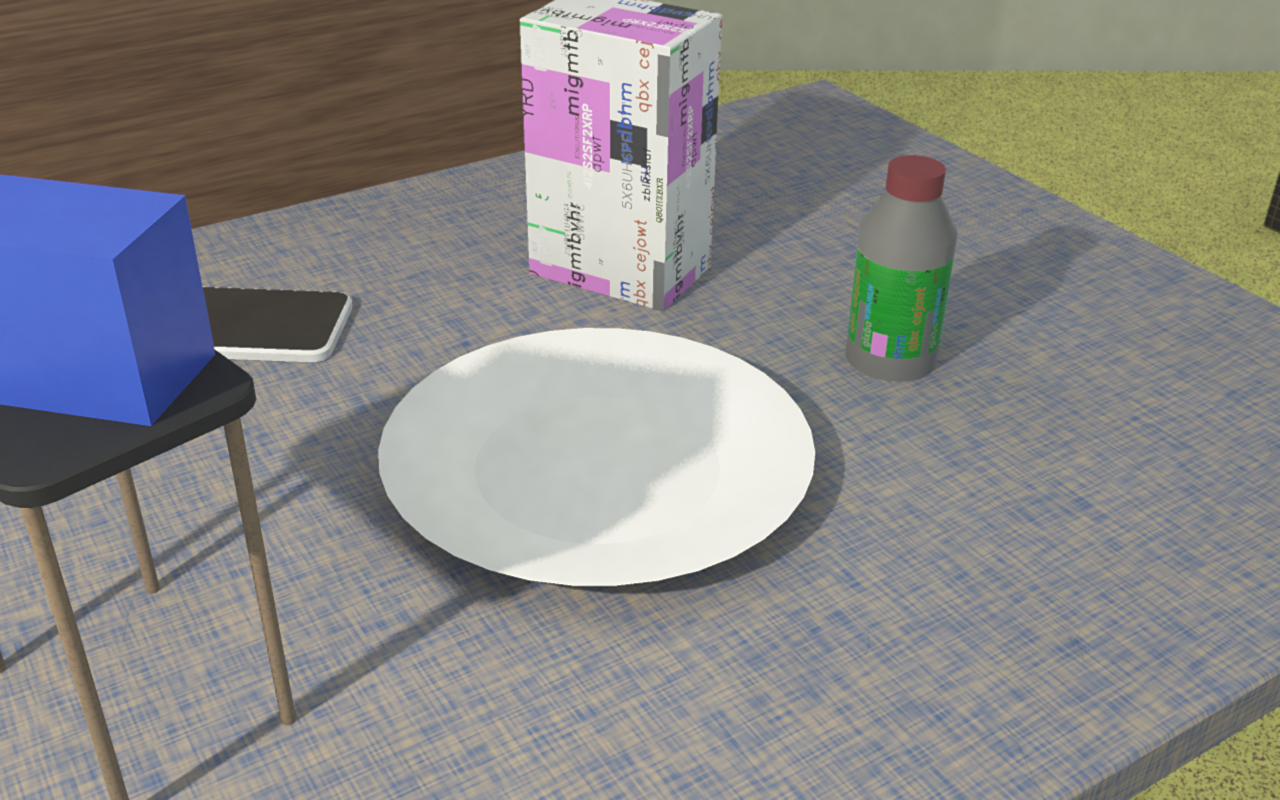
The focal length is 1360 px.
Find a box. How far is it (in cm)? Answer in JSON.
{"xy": [620, 145], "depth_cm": 77.4}
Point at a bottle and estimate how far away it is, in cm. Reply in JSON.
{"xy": [902, 274], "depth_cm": 72.1}
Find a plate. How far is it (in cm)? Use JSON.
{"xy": [596, 456], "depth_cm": 69.1}
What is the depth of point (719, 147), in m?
1.02
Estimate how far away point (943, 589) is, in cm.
61.7
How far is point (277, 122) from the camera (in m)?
1.21
